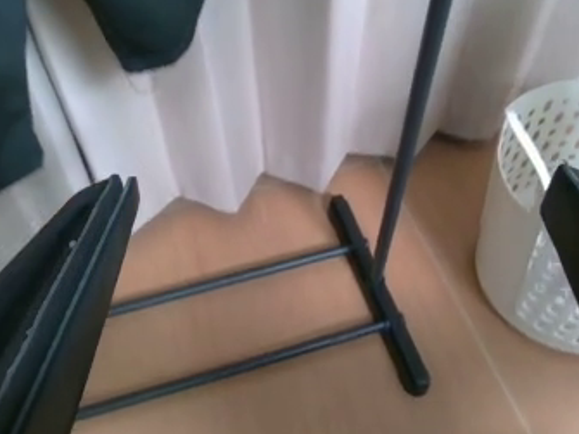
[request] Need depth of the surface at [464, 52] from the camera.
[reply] ~1.033 m.
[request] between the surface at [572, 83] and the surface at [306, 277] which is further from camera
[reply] The surface at [306, 277].
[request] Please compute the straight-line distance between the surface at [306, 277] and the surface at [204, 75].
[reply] ~0.414 m.
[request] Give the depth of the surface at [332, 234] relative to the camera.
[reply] ~1.108 m.
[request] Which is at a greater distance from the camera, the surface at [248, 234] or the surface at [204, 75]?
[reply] The surface at [248, 234].
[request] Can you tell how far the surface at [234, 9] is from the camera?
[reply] ~0.835 m.
